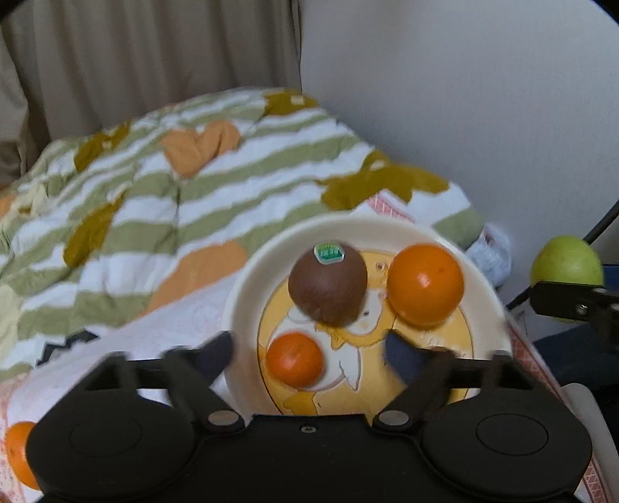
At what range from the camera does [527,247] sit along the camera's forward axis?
0.546 meters

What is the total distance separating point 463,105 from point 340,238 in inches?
22.86

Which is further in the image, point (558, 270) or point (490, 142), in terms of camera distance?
point (490, 142)

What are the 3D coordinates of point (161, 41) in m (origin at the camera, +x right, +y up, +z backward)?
(-0.557, 0.856, -0.720)

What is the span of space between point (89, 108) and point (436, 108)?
1.247 metres

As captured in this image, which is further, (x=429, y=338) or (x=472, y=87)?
(x=472, y=87)

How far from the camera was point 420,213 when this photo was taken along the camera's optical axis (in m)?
0.419

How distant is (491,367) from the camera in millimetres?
82

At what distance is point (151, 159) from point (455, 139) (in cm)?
73.7

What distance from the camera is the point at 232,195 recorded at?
577 mm

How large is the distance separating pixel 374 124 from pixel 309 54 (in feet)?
1.402

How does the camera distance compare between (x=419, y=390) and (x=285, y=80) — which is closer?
(x=419, y=390)

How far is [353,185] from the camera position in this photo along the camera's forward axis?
46.8 centimetres

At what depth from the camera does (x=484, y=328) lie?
188 mm

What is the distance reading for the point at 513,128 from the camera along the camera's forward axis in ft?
1.482

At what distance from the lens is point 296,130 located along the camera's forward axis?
0.700 metres

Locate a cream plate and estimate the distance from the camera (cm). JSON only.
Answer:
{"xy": [247, 286], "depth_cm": 19.3}

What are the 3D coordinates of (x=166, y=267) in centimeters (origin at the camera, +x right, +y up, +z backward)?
(-24.5, 0.4, -45.3)

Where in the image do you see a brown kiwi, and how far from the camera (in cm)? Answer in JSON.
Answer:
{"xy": [328, 290], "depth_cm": 18.4}

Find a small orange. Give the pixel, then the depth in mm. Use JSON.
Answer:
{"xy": [294, 361], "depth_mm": 162}
